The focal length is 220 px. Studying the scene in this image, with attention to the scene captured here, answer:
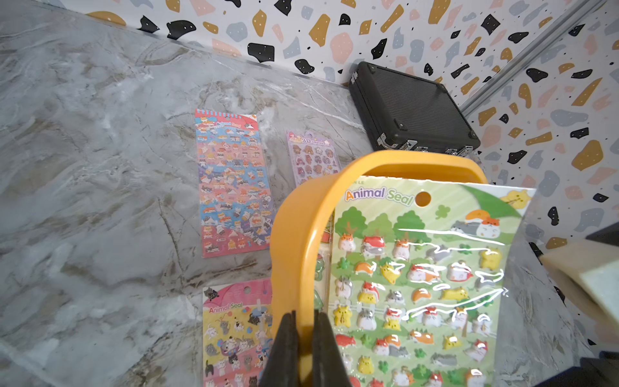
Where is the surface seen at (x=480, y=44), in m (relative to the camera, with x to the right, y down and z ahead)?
(0.433, -0.366, 0.540)

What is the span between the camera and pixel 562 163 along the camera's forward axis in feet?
1.76

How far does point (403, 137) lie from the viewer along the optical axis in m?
0.41

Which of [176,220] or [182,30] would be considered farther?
[182,30]

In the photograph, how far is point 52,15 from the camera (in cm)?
30.7

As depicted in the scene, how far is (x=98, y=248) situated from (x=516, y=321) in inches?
25.40

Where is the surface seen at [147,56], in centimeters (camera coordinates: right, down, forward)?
(-24.7, -21.1, 33.8)

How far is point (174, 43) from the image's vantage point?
376mm

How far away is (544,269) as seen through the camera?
0.53 metres

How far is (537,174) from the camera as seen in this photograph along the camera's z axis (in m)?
0.57

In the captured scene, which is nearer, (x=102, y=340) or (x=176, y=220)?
(x=102, y=340)

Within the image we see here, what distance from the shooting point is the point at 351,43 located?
0.47 m

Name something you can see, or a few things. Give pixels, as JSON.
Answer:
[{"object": "box", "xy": [295, 218]}]

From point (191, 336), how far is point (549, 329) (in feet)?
2.10

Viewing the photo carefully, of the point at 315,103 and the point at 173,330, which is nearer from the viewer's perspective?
the point at 173,330

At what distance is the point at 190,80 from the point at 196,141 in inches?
4.56

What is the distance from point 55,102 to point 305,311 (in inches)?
14.94

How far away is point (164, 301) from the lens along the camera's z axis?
0.22 meters
